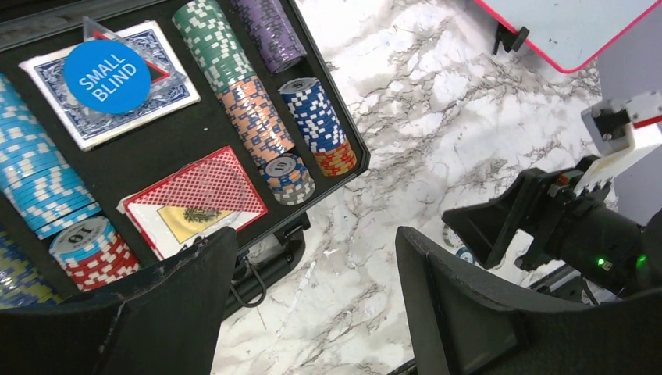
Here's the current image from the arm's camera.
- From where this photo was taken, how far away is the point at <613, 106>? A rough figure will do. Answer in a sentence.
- Its depth is about 24 centimetres.
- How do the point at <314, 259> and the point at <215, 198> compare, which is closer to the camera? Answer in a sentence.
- The point at <215, 198> is nearer the lens.
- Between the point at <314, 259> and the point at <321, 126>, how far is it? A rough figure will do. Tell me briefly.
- Around 15 centimetres.
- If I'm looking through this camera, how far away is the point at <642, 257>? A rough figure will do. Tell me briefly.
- Roughly 23 centimetres from the viewpoint.
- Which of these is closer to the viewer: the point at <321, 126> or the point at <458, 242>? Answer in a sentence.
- I'd say the point at <321, 126>.
